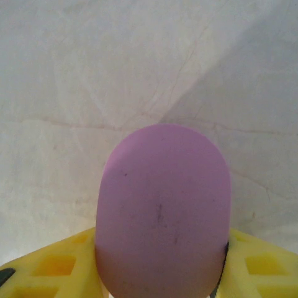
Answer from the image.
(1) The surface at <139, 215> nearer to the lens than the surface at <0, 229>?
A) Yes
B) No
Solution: A
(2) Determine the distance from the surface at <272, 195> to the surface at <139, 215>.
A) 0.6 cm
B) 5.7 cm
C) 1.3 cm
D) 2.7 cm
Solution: B
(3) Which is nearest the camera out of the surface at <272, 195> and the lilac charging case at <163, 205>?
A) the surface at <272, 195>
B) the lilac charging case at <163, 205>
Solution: B
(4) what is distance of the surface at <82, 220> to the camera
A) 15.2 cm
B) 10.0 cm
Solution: B
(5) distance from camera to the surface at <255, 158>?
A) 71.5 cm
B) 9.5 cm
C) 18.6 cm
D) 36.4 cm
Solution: B
